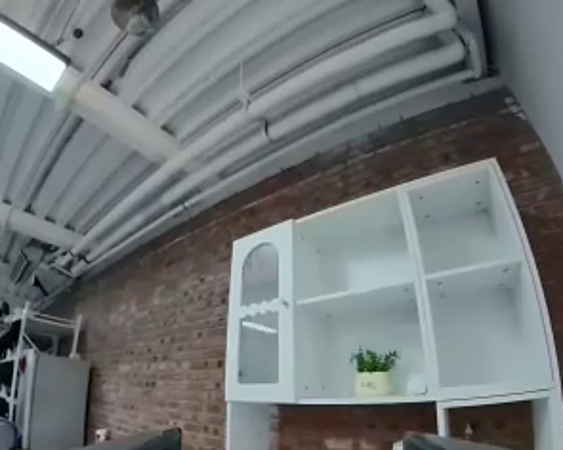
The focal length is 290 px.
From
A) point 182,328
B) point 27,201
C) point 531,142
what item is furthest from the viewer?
point 27,201

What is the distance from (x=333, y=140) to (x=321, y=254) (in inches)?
28.71

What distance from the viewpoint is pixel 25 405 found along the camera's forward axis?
1.600 m

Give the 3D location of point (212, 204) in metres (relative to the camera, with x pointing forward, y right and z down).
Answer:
(2.090, -0.492, -0.153)

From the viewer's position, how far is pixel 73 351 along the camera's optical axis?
97.98 inches

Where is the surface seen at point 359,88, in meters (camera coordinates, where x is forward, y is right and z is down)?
(1.282, 0.343, -0.626)

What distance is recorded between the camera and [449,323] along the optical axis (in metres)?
0.834

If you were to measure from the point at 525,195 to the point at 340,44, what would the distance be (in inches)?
46.29

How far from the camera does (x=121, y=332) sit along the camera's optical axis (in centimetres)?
215.3

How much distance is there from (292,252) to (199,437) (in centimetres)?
114.9

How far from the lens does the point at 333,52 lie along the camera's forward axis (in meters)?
1.540

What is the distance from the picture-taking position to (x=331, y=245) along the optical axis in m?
1.205

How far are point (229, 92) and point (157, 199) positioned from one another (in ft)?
2.913

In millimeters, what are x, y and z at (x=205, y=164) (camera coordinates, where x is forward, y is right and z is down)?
(1800, -467, -381)

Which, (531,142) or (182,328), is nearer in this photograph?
(531,142)

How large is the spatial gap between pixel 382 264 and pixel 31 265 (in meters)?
4.070

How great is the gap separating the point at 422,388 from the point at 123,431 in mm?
2156

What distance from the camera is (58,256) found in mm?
2906

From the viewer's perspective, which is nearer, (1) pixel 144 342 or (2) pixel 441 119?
(2) pixel 441 119

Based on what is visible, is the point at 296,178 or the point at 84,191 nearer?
the point at 296,178

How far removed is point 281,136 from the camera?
4.977ft

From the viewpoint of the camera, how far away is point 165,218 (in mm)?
2116

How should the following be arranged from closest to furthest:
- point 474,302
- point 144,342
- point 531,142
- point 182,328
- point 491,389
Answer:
1. point 491,389
2. point 474,302
3. point 531,142
4. point 182,328
5. point 144,342
